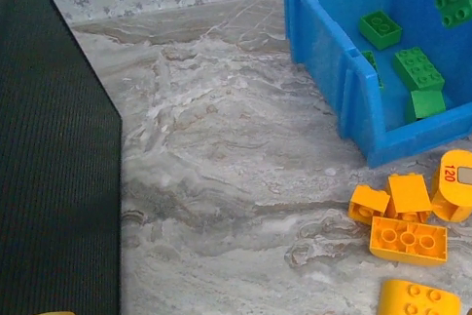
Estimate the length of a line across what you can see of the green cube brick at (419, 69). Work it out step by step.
Actual size ~ 3.5 cm
Opposite edges: (404, 82), (429, 62)
Apparent size = sqrt((429 - 404)**2 + (82 - 62)**2) = 32 px
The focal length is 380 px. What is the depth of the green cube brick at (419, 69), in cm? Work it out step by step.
Distance from the camera = focal length * actual size / apparent size = 380 * 3.5 / 32 = 41.6 cm
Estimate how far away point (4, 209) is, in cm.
20.3
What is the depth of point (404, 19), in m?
0.470
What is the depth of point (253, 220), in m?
0.380
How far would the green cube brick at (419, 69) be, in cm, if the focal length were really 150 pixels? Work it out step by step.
Distance from the camera = focal length * actual size / apparent size = 150 * 3.5 / 32 = 16.4 cm
